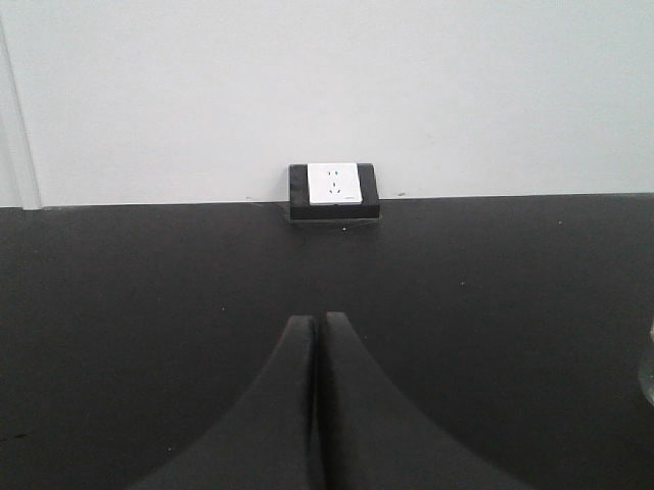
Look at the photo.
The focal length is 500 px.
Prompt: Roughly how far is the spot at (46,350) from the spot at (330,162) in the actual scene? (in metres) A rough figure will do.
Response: 0.53

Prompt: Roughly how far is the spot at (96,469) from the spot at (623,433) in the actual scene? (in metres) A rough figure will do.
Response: 0.41

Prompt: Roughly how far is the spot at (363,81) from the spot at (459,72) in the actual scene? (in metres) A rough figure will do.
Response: 0.16

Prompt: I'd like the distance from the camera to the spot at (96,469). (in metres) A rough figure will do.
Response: 0.37

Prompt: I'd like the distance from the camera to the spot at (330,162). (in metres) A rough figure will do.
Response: 0.87

